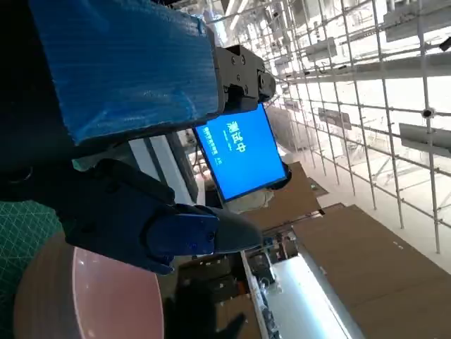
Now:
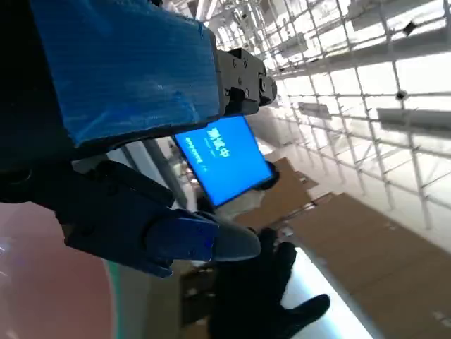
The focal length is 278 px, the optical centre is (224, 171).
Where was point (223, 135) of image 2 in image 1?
[241, 130]
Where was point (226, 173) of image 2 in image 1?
[240, 168]
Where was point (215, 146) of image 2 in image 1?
[233, 139]
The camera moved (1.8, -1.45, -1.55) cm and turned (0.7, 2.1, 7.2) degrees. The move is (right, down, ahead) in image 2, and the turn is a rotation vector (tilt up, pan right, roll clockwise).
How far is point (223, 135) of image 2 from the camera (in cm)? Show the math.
Same point in image 1: (241, 130)
Lens distortion: small
With the camera's turn undone = (241, 130) rotated by (-0.7, -2.1, -7.2) degrees = (226, 132)
Shift in x = 226 - 223 = 3 px, too small to triangulate
Depth ~ 134.0 cm
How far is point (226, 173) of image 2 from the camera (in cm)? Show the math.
Same point in image 1: (240, 168)
Lens distortion: small
With the camera's turn undone = (240, 168) rotated by (-0.7, -2.1, -7.2) degrees = (230, 170)
Shift in x = 230 - 226 = 4 px, too small to triangulate
Depth ~ 138.2 cm
